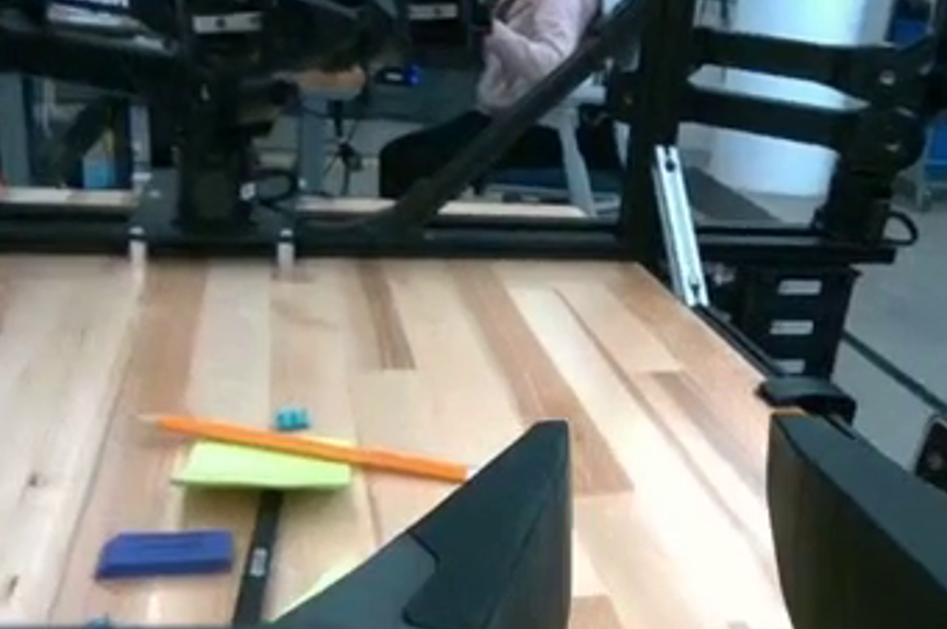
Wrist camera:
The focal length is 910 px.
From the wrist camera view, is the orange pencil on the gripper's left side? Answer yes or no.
Yes

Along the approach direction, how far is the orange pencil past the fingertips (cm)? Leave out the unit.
30.0

